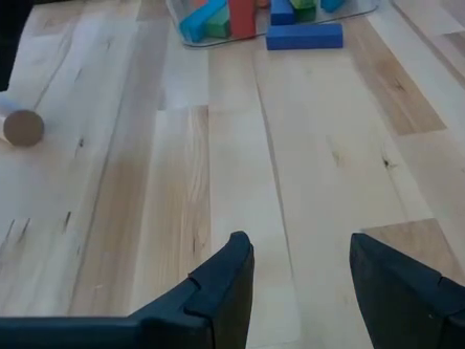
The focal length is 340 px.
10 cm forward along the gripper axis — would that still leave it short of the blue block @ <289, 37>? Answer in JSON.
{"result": true}
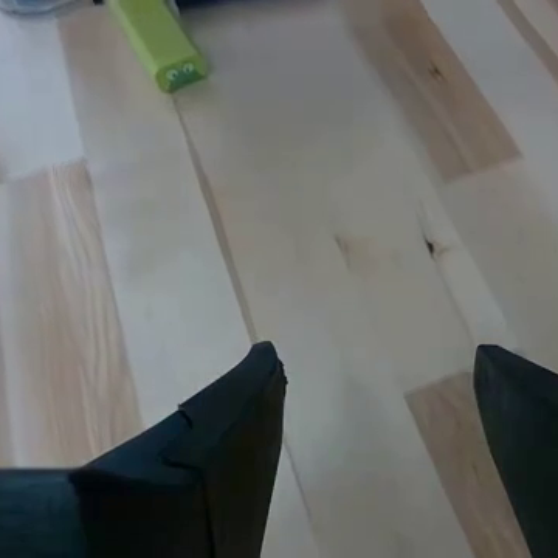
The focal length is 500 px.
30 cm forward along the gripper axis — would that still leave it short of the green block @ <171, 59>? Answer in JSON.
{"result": false}
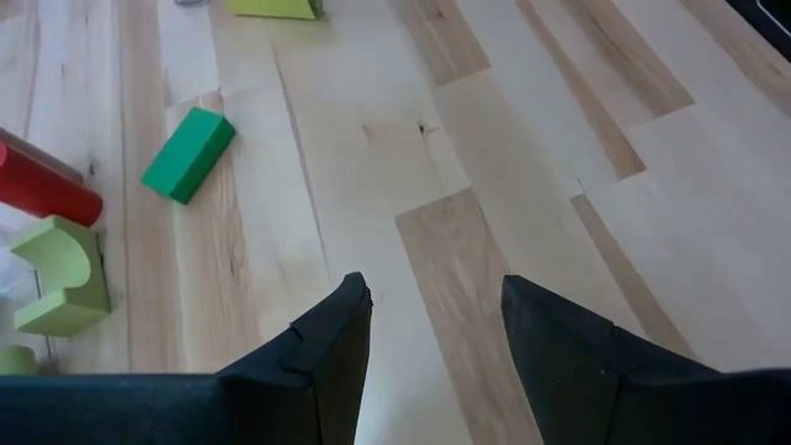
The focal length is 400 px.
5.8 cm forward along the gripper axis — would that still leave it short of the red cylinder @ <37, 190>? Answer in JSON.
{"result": true}
